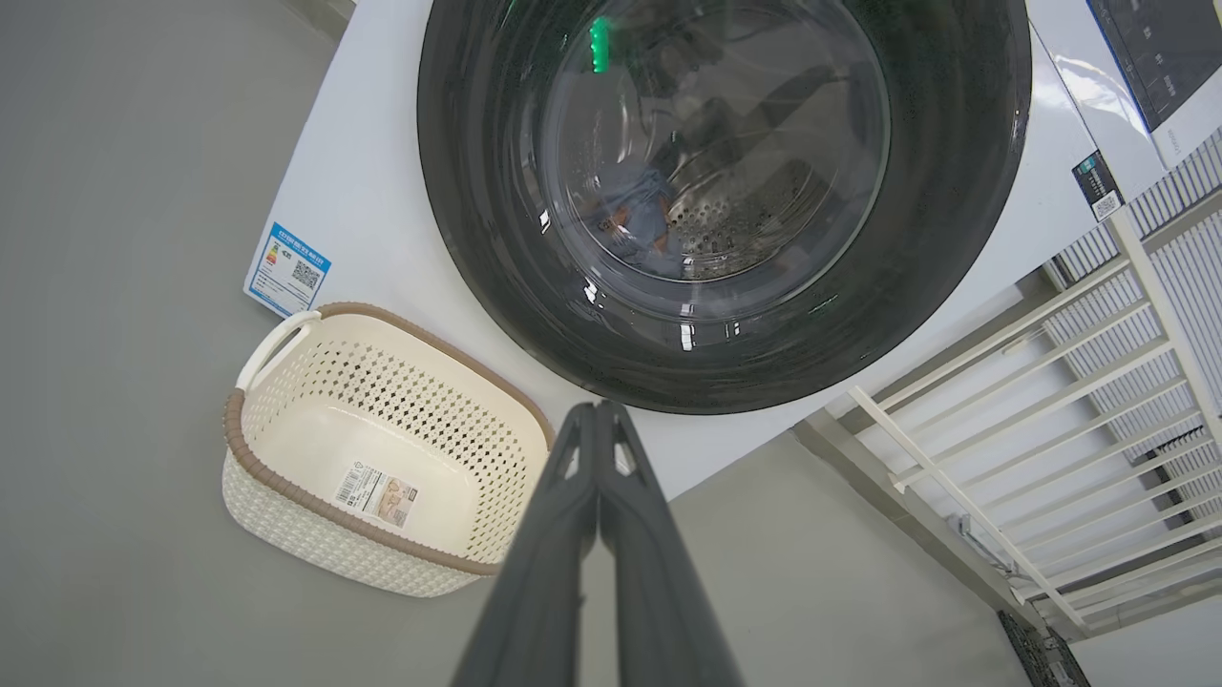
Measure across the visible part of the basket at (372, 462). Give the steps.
True size ≈ 23.3 cm
Edge pixels: (324, 568), (431, 335)
Apparent size = sqrt((431 - 324)^2 + (568 - 335)^2) = 256 px
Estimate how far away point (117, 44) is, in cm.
61.7
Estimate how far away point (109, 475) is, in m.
0.352
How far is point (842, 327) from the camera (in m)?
0.413
